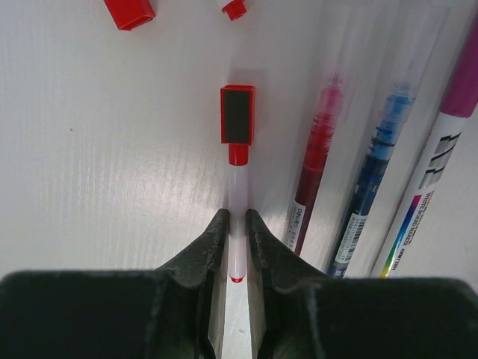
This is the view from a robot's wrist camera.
[INFO] Euclidean distance to the small red pen cap near (x=237, y=97) from fingertips: 0.06 m.
